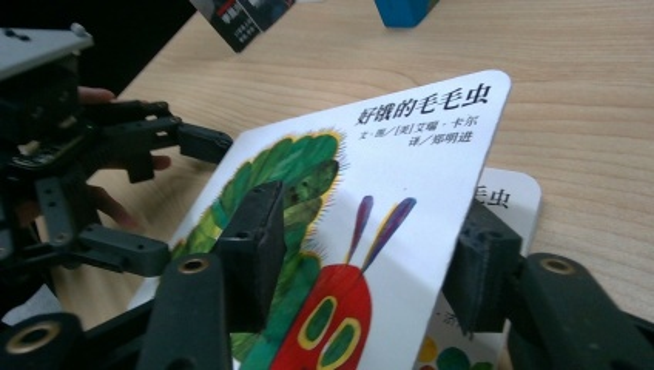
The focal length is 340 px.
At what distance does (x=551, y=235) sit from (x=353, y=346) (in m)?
0.089

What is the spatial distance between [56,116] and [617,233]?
0.275m

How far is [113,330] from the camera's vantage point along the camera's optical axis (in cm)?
6.2

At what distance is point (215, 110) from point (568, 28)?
26.2 centimetres

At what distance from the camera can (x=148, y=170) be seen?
0.814ft

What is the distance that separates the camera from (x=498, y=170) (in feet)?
0.470

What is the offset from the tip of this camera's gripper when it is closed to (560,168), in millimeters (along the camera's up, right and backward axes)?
(13, 84, -19)

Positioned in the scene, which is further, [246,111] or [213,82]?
[213,82]

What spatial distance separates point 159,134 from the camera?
0.766 ft

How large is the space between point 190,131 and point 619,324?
23.8cm

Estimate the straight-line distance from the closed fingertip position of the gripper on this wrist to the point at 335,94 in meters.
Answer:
0.135

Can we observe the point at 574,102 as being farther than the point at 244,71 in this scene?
No

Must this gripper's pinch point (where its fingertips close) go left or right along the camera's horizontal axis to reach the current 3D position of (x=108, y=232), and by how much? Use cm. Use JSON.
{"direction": "left", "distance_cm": 11.5}

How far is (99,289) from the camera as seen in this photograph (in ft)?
0.803

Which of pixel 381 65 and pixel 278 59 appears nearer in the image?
pixel 381 65

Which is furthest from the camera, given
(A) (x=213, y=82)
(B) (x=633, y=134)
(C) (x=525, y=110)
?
(A) (x=213, y=82)

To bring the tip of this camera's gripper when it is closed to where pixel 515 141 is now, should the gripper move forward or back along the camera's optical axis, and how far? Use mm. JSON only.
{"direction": "forward", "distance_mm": 35}

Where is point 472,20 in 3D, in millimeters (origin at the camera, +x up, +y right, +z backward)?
(99, 88, -201)

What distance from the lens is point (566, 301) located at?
57mm

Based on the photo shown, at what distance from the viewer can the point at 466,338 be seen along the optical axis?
103 millimetres

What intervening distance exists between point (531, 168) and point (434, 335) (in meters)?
0.082

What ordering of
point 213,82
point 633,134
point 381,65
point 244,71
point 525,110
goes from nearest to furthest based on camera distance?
point 633,134 → point 525,110 → point 381,65 → point 244,71 → point 213,82

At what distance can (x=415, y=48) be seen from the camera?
0.213 metres

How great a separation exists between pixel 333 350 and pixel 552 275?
5.0cm

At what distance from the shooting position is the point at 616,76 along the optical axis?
0.460 ft

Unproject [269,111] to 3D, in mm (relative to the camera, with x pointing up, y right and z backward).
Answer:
(56, -44, -258)

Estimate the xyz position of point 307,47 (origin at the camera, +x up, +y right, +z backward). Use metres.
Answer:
(0.116, -0.016, -0.283)
